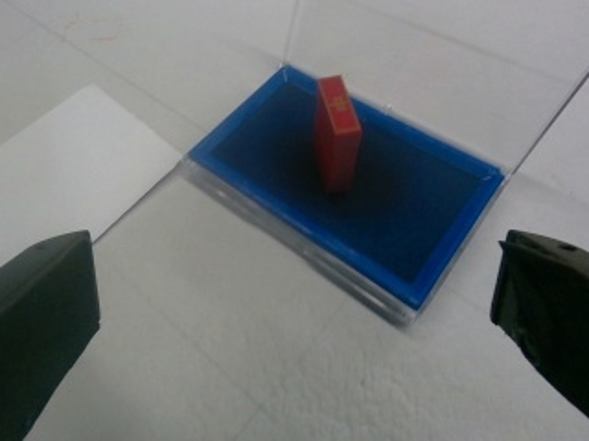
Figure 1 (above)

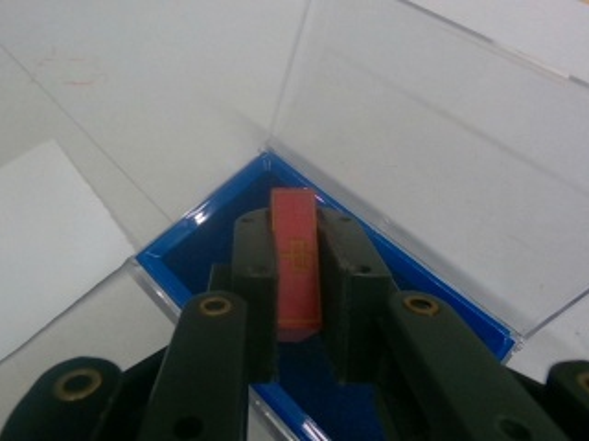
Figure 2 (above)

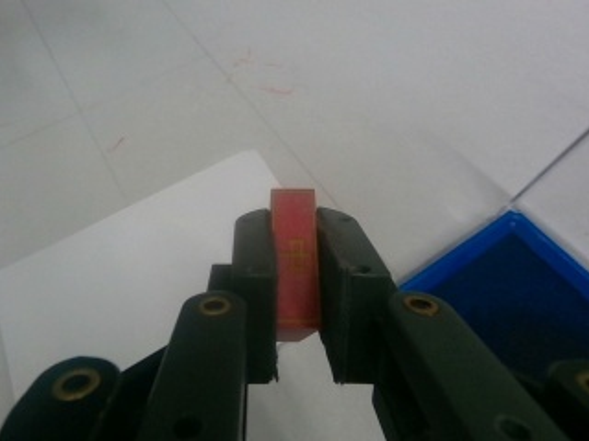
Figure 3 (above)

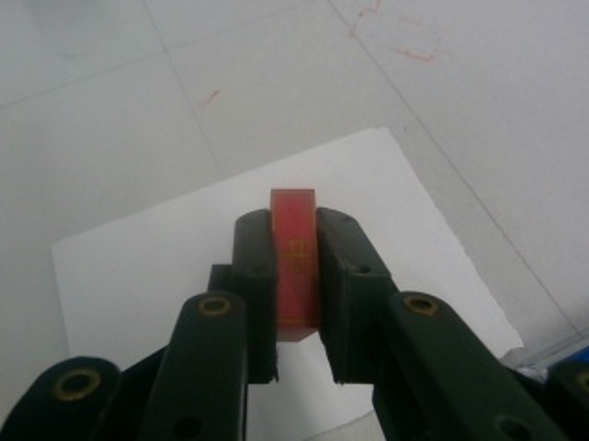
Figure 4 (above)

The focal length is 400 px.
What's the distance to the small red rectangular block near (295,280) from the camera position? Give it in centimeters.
About 9.2 centimeters
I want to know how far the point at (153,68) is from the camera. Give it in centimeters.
About 19.5 centimeters
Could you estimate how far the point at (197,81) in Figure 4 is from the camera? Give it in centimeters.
About 19.2 centimeters
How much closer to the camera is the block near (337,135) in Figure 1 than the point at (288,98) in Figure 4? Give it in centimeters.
3.4 centimeters
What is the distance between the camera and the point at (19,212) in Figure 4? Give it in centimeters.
About 16.1 centimeters
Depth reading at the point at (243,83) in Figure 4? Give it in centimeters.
About 19.3 centimeters
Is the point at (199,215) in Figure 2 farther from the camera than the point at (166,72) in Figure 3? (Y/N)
N
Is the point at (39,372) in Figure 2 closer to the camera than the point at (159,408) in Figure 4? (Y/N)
N
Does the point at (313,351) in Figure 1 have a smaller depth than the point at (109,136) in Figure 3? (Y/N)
Y
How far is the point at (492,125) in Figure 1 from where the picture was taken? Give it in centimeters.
About 23.2 centimeters
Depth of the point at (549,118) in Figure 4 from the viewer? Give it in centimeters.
About 18.9 centimeters
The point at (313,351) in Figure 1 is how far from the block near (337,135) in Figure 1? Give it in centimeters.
About 9.1 centimeters
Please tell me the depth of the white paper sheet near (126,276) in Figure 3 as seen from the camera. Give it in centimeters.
About 18.6 centimeters
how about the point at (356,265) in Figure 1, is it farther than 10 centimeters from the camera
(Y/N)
Y
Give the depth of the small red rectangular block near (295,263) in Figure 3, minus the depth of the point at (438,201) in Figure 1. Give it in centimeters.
-9.8 centimeters
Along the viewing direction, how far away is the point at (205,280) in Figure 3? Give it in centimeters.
About 18.5 centimeters
